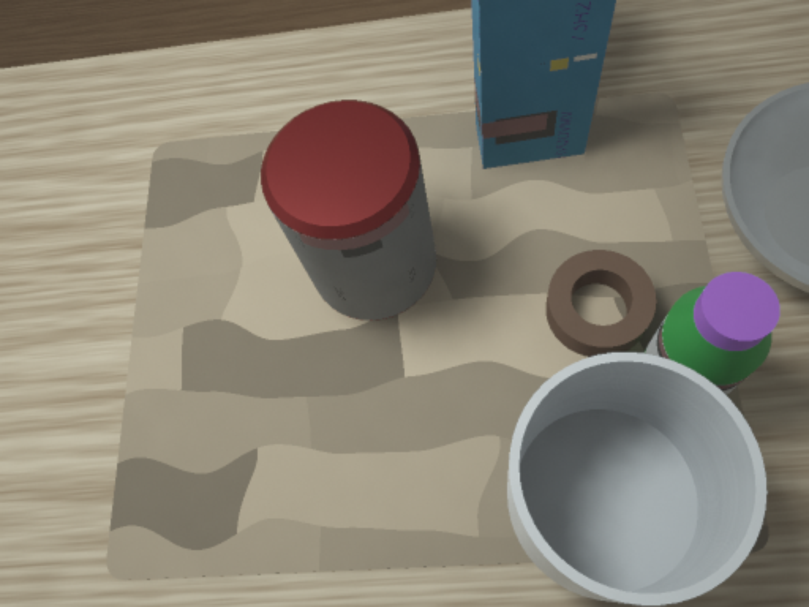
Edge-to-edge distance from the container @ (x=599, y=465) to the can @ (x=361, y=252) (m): 0.094
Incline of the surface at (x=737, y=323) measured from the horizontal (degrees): 0
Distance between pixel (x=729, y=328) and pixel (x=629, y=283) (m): 0.099
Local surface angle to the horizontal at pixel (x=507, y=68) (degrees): 90
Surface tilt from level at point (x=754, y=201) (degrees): 35
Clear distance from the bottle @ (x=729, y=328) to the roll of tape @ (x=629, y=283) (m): 0.006
